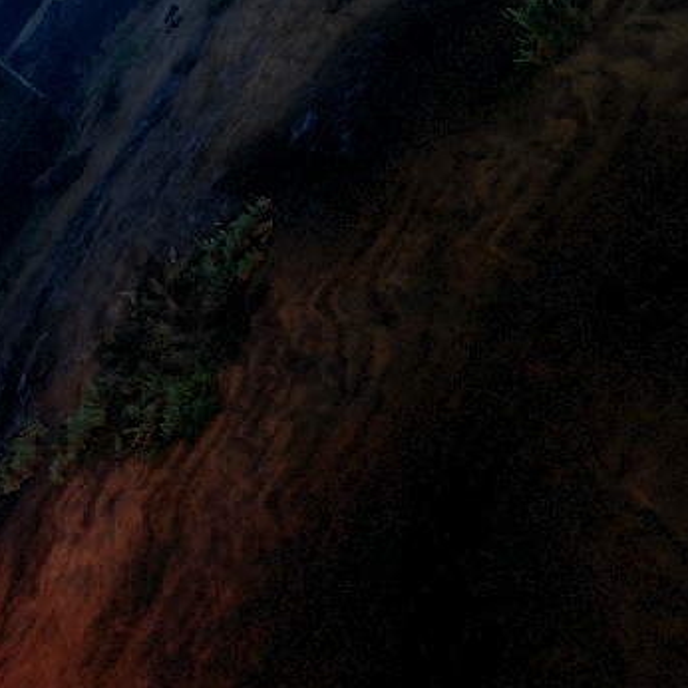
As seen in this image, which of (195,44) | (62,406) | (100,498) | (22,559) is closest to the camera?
(100,498)

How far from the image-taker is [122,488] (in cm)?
501

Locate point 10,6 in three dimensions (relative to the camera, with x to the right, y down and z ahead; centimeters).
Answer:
(-1460, -1470, 2686)

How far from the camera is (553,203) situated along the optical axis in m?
3.38

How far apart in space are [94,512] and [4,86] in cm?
1593

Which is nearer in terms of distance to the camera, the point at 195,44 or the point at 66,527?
the point at 66,527

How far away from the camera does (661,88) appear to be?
10.9 feet

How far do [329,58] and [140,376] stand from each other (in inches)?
151

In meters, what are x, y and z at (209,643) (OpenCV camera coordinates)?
(-0.74, 1.63, 3.44)

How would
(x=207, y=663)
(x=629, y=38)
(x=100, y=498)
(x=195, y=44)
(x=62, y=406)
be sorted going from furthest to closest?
(x=195, y=44), (x=62, y=406), (x=100, y=498), (x=629, y=38), (x=207, y=663)

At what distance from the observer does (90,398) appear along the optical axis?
243 inches

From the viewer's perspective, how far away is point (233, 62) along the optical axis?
9363 mm

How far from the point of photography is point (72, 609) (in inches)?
179

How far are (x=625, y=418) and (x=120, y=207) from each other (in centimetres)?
871

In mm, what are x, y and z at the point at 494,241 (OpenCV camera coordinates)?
(802, -555, 3511)

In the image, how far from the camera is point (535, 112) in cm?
391

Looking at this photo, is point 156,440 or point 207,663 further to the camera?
point 156,440

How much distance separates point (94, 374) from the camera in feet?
21.9

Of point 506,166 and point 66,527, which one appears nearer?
point 506,166

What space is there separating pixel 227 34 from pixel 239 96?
11.2ft

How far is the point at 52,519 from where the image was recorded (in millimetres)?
5539

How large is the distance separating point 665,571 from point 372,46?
5360 mm

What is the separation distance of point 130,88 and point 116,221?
273 inches
